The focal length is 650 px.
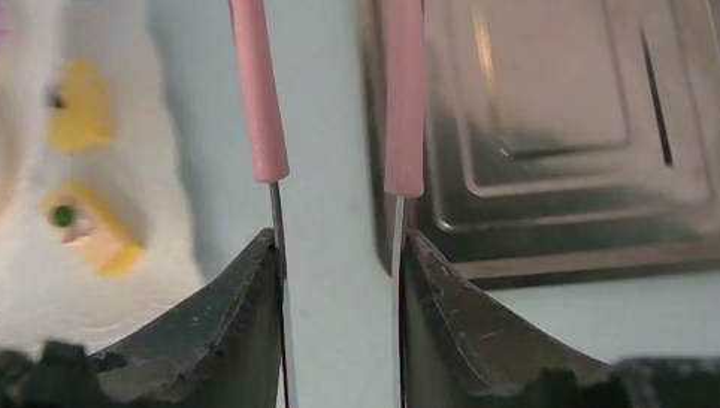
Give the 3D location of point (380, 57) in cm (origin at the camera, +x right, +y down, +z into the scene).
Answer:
(1.4, -10.3, 44.8)

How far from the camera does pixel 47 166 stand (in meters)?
0.456

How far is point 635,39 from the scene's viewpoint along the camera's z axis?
0.437 meters

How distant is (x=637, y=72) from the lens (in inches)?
17.03

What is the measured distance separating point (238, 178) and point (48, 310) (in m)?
0.155

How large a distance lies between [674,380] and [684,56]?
458 millimetres

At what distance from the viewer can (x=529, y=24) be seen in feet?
1.461

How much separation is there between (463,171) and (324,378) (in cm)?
16.2

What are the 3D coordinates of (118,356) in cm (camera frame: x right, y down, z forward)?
(-3.1, 1.9, 8.2)

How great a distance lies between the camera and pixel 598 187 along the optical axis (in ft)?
1.381

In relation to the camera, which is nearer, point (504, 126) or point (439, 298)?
point (439, 298)

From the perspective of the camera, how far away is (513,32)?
446 mm

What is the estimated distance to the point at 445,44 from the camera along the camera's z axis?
448 mm

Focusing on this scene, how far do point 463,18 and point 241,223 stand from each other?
0.212 m

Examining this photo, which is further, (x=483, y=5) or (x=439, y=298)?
(x=483, y=5)

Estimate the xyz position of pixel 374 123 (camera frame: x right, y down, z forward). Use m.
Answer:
(0.009, -0.056, 0.440)

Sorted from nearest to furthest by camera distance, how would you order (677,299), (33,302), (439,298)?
(439,298)
(677,299)
(33,302)

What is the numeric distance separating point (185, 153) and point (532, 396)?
1.413 ft

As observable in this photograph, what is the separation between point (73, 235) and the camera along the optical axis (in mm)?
405

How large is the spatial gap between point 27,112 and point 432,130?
0.816 ft

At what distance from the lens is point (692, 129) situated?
422 millimetres

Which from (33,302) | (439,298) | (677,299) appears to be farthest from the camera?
(33,302)

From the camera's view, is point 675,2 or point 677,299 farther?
point 675,2
